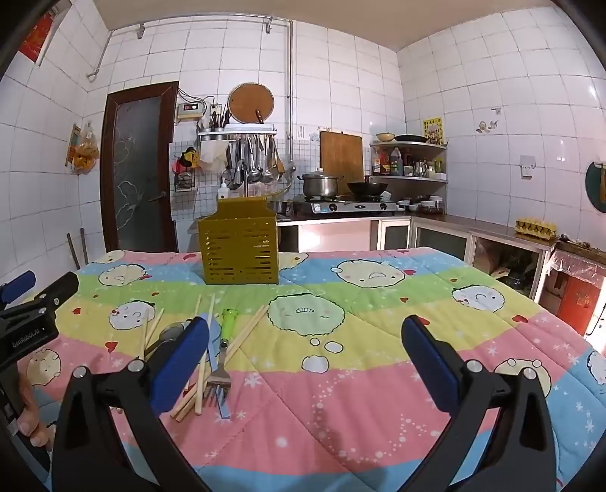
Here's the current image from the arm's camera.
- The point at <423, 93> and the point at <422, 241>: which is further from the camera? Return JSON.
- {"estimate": "point at <423, 93>"}
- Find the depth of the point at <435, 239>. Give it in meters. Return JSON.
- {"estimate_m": 1.46}
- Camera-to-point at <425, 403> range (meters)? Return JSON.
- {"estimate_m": 0.16}
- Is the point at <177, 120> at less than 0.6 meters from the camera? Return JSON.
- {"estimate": false}
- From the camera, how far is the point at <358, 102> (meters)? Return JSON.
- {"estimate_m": 1.90}
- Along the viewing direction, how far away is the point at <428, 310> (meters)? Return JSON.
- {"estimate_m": 0.31}
